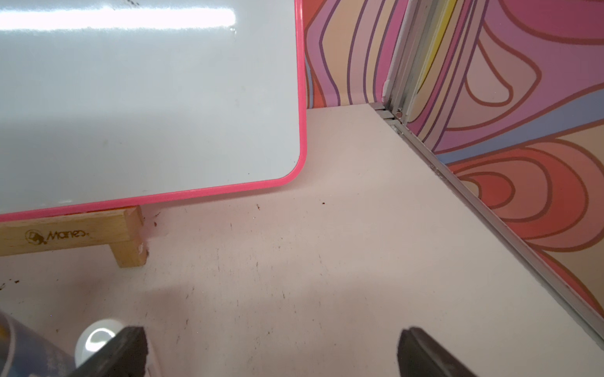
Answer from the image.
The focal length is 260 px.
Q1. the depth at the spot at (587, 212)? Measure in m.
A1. 0.260m.

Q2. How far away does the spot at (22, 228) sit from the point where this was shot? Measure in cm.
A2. 15.2cm.

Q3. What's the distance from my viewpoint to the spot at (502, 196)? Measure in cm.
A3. 32.7cm.

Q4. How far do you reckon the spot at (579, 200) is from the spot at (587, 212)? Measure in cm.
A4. 1.1cm.

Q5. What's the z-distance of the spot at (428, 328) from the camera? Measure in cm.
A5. 18.4cm.

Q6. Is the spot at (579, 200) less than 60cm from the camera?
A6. Yes.

